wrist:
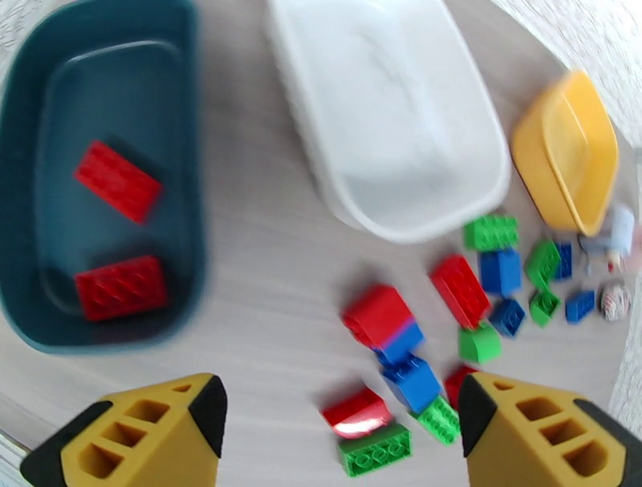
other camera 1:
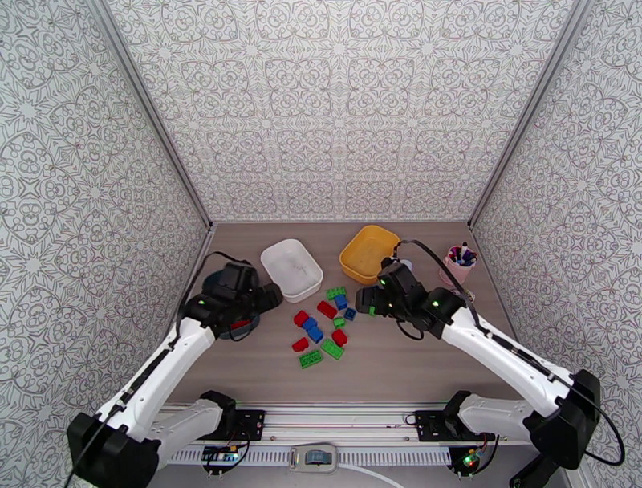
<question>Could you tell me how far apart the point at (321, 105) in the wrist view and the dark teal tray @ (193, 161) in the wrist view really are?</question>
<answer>Straight line: 132 mm.</answer>
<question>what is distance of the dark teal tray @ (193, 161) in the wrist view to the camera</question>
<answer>Looks like 179 mm.</answer>
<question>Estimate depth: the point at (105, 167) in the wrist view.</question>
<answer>It's about 192 mm away.</answer>
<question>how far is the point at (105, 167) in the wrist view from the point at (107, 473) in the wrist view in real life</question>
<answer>Around 215 mm, point to point.</answer>
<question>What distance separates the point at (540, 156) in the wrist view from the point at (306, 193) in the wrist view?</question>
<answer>Looks like 247 mm.</answer>
